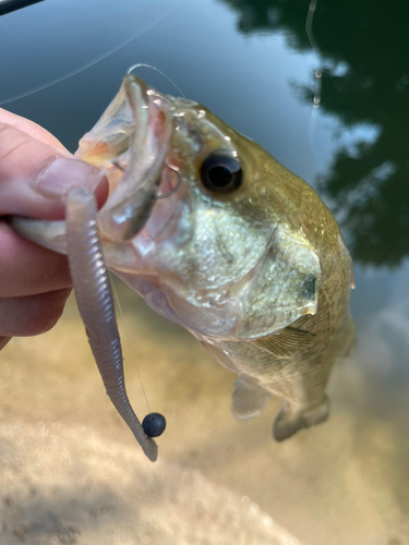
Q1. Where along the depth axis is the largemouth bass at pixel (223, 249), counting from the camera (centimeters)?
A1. It's about 12.0cm away.

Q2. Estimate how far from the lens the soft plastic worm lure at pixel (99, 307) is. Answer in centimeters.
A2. Its depth is about 9.7cm.

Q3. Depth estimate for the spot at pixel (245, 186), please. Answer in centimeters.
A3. 12.6cm or so.

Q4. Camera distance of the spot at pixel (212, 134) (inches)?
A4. Roughly 4.7in from the viewpoint.

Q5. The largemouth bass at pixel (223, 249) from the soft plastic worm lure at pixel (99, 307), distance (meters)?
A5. Approximately 0.041m.

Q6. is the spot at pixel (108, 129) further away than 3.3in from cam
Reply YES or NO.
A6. YES

